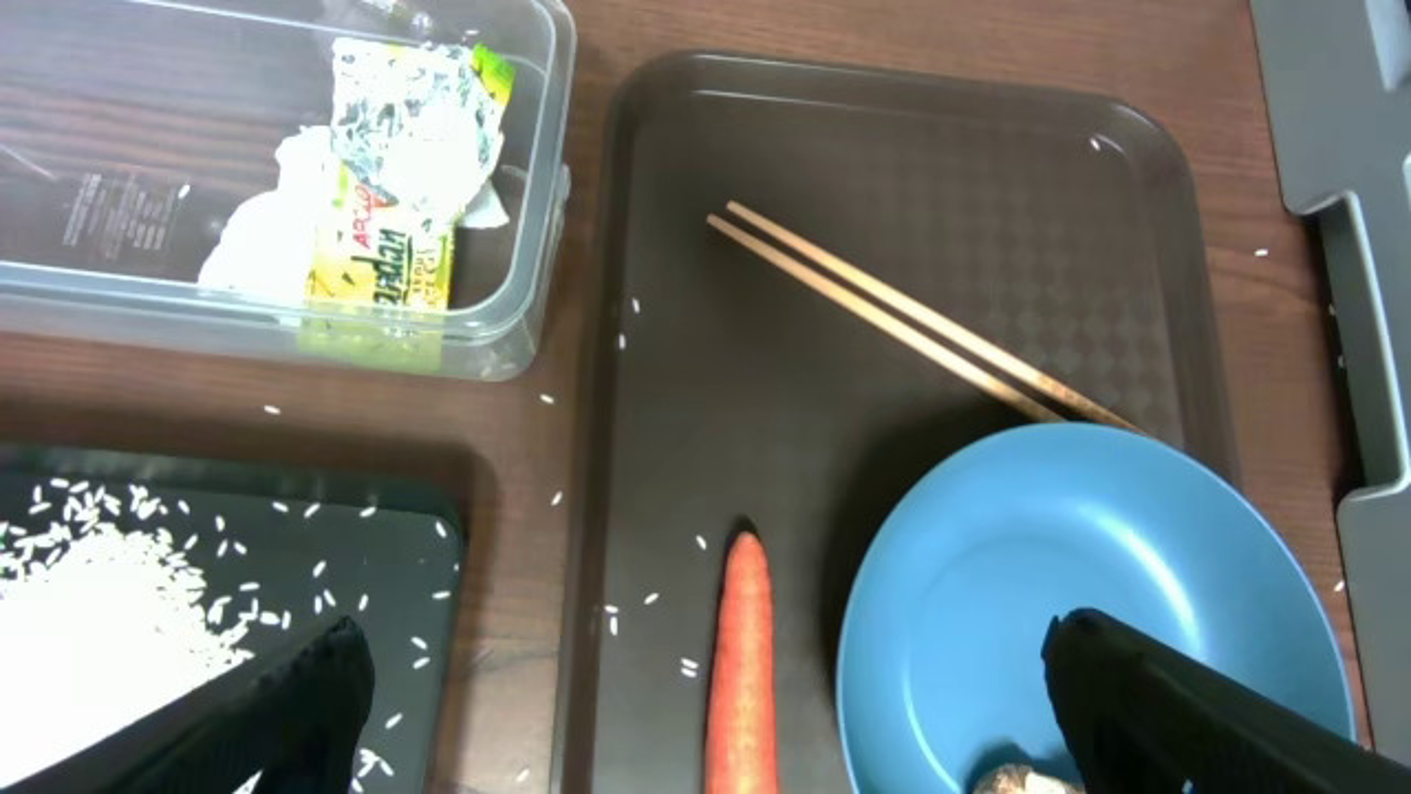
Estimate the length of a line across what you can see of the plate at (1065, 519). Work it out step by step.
Real span ≈ 18.4 cm
Opposite edges: (844, 634), (1297, 565)
Apparent span = sqrt((1297 - 844)^2 + (634 - 565)^2) = 458 px
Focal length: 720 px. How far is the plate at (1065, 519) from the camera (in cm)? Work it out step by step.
Distance = focal length * real span / apparent span = 720 * 18.4 / 458 = 28.9 cm
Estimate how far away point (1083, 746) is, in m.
0.088
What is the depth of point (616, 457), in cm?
30.9
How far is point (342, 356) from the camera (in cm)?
29.6
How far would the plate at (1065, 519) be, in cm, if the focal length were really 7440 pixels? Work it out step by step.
Distance = focal length * real span / apparent span = 7440 * 18.4 / 458 = 298.9 cm
